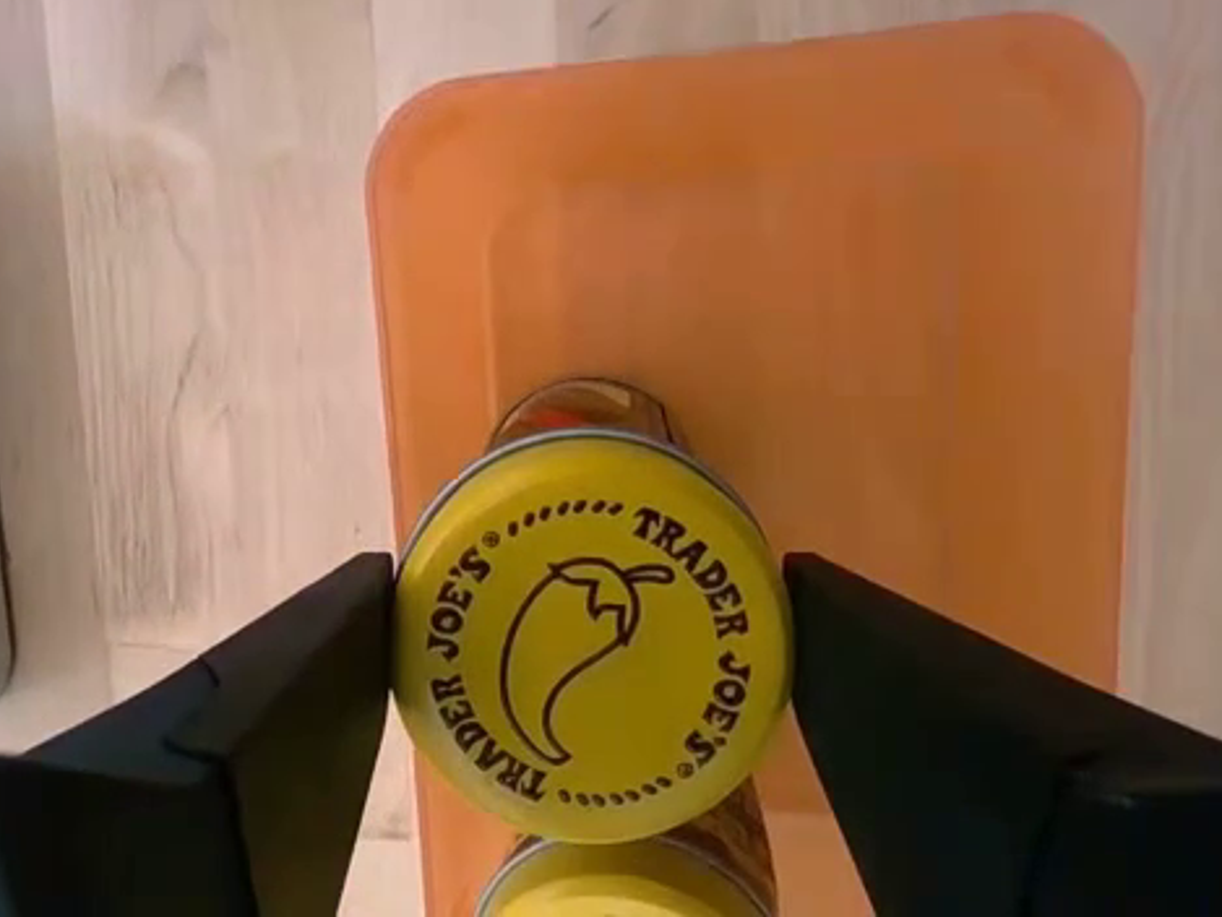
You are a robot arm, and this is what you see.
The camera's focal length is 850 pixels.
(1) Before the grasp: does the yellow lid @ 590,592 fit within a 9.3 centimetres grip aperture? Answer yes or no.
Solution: yes
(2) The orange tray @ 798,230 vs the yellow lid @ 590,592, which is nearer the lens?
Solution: It looks like the yellow lid is nearer.
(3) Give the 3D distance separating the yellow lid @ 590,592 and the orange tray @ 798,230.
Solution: I get 14.0 centimetres.
